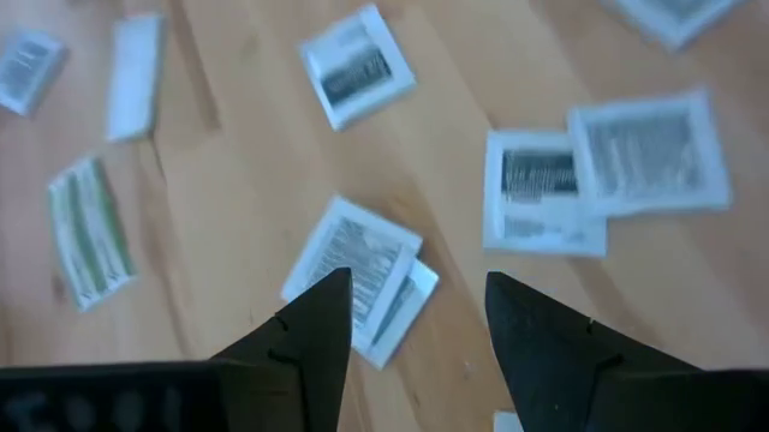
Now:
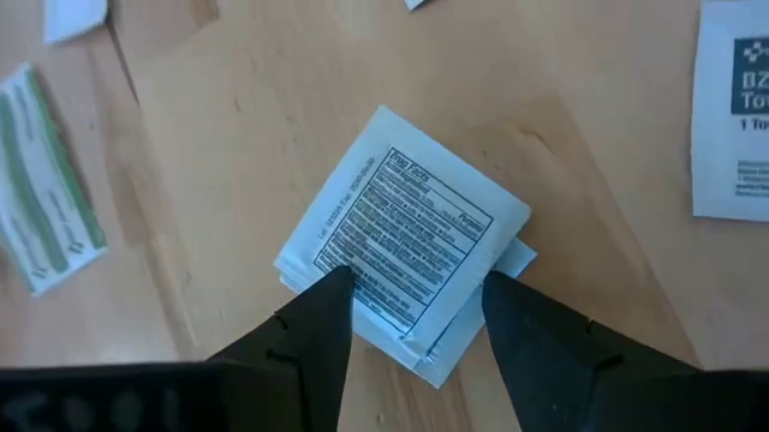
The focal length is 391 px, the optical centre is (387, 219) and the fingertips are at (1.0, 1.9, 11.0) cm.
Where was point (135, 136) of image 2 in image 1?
[161, 204]
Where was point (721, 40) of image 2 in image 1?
[497, 149]
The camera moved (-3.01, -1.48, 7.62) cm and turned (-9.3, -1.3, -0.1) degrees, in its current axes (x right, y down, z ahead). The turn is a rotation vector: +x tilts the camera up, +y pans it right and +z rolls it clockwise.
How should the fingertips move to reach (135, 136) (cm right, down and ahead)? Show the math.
In image 1: (161, 204)
Lens distortion: small
Without the rotation = (161, 204) rotated by (9.3, 1.3, 0.1) degrees = (168, 140)
Parallax in x = 168 − 135 = 33 px
Pixels from centre = 168 − 387 = -219 px
Depth = (focal length × move right − pixels from centre × move ahead) ÷ parallax = (391 × (-3.01) − (-219) × 7.62) ÷ 33 = (-1176.91 − (-1668.78)) ÷ 33 = 491.87 ÷ 33 = 14.9 cm
Right of the camera ≈ -9.8 cm
Down from the camera ≈ -3.2 cm
Offset = (right, down, depth) − fingertips = (-9.8, -3.2, 14.9) − (1.0, 1.9, 11.0) = (-10.8, -5.1, 3.9) cm
If I closed now, would that point be between the fingertips? no
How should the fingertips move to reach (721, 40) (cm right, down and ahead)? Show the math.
In image 1: (497, 149)
Lens distortion: small
Without the rotation = (497, 149) rotated by (9.3, 1.3, 0.1) degrees = (512, 80)
Parallax in x = 512 − 721 = -209 px
Pixels from centre = 512 − 387 = 125 px
Depth = (focal length × move right − pixels from centre × move ahead) ÷ parallax = (391 × (-3.01) − 125 × 7.62) ÷ (-209) = (-1176.91 − 952.5) ÷ (-209) = -2129.41 ÷ (-209) = 10.2 cm
Right of the camera = (x − centre x) × depth ÷ focal length = (721 − 387) × 10.2 ÷ 391 = 8.7 cm
Down from the camera = (y − centre y) × depth ÷ focal length = (40 − 219) × 10.2 ÷ 391 = -4.7 cm
Offset = (right, down, depth) − fingertips = (8.7, -4.7, 10.2) − (1.0, 1.9, 11.0) = (7.7, -6.6, -0.8) cm
If I closed now, would that point be between the fingertips? no
